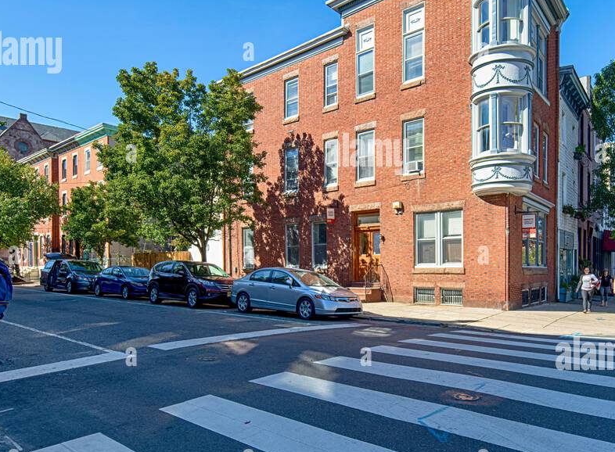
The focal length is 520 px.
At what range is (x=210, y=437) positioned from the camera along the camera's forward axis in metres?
5.07

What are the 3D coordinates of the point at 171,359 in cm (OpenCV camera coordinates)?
(-210, 208, 873)

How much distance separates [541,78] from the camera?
760 inches

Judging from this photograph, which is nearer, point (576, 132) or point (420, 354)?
point (420, 354)

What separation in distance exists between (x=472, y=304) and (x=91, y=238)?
18769 mm

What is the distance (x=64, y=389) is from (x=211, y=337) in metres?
3.84

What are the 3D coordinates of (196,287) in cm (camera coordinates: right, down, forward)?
(-366, 203, 1841)

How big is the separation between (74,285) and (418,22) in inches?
762

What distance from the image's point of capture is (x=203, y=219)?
21.1 metres

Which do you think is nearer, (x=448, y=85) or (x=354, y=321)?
(x=354, y=321)

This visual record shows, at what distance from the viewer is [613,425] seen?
196 inches

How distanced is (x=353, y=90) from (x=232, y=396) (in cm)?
1717

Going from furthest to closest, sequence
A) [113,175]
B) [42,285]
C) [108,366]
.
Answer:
[42,285] → [113,175] → [108,366]

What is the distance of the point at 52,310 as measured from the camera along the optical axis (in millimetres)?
16758

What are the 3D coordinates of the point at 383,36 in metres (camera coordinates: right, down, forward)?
(3.04, -7.62, 20.35)

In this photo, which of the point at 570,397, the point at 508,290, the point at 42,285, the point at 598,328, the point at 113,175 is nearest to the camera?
the point at 570,397

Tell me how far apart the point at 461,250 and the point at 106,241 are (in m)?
19.0

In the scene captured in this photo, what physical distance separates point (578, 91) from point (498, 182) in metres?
12.3

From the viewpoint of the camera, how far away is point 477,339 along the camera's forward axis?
10676mm

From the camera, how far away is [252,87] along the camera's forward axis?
88.3ft

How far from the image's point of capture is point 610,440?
460 centimetres

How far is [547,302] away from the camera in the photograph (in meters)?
19.9

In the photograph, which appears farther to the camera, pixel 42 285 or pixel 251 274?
pixel 42 285
